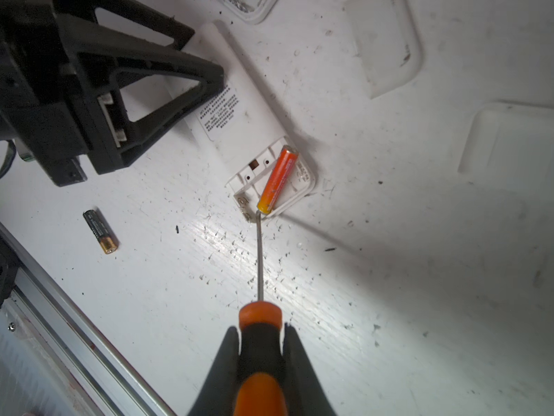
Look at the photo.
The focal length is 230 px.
**Question:** What depth would a depth sensor at the camera report for the orange cylindrical battery located at (277, 178)?
**Answer:** Roughly 138 millimeters.

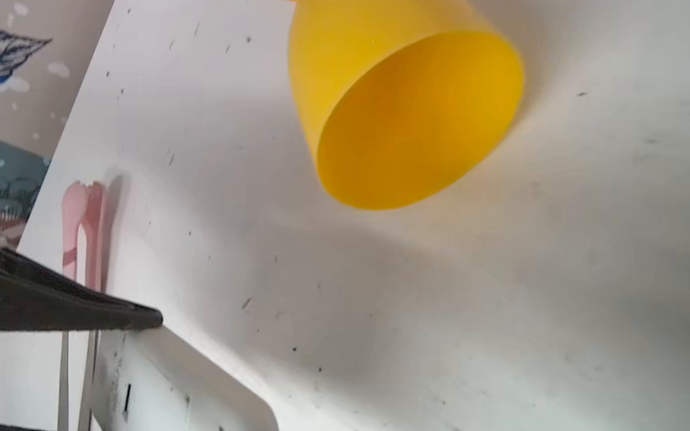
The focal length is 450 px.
**Question:** What depth would a depth sensor at the camera report for the point at (566, 387)?
**Answer:** Roughly 168 millimeters.

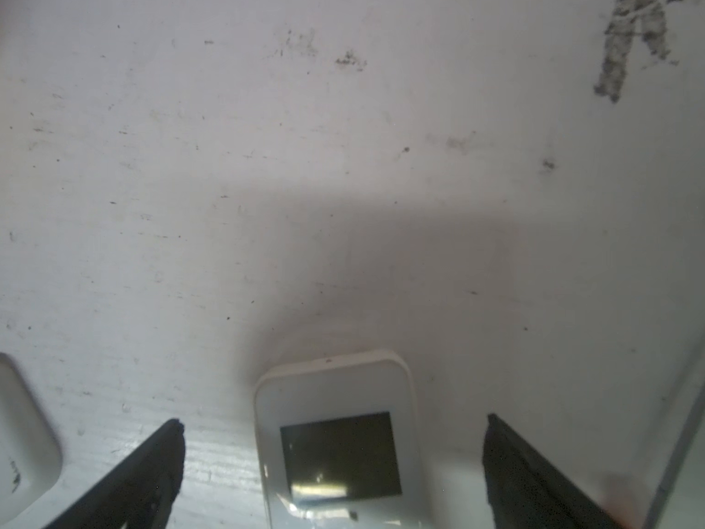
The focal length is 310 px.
**Question:** What depth would a depth sensor at the camera report for the face-up remote located at (326, 388)?
**Answer:** Roughly 104 millimeters.

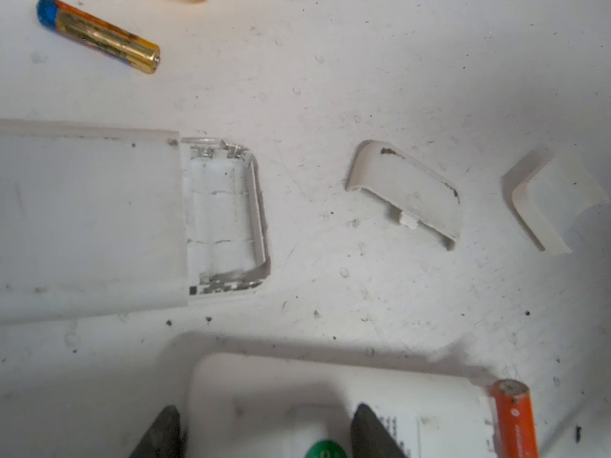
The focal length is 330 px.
**Question:** What depth would a depth sensor at the camera report for the point at (328, 194)?
**Answer:** Roughly 141 millimeters.

